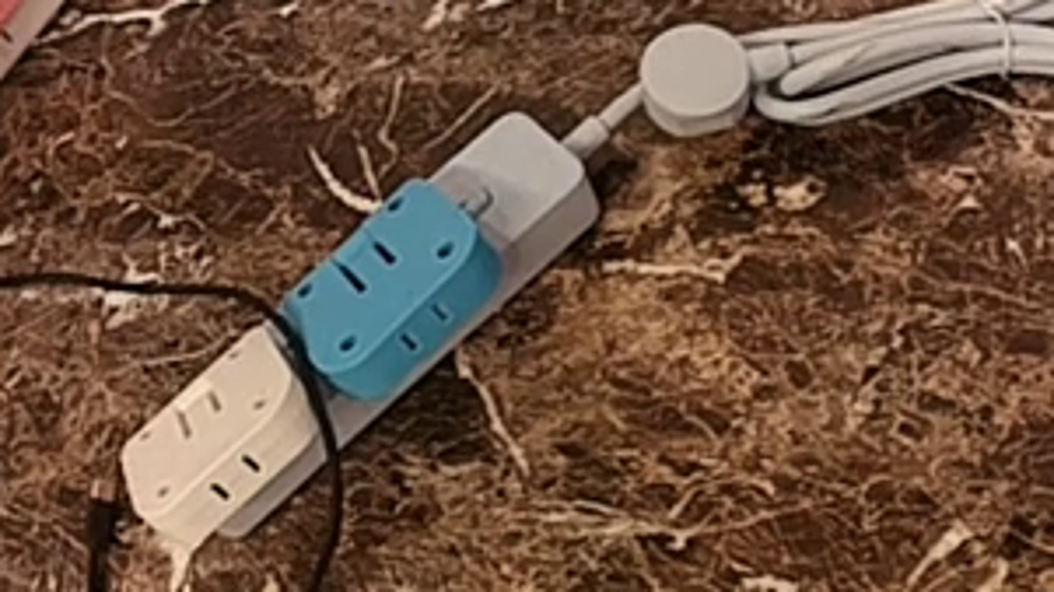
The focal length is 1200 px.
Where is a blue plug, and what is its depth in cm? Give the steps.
Position in the image: (411, 278)
Edge pixels: (317, 370), (468, 219)
Span in the image = sqrt((468 - 317)**2 + (370 - 219)**2) = 214 px
True span ~ 6.4 cm
Depth = focal length * true span / span in the image = 1200 * 6.4 / 214 = 35.9 cm
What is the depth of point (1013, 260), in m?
0.362
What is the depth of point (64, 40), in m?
0.557
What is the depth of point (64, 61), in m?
0.547
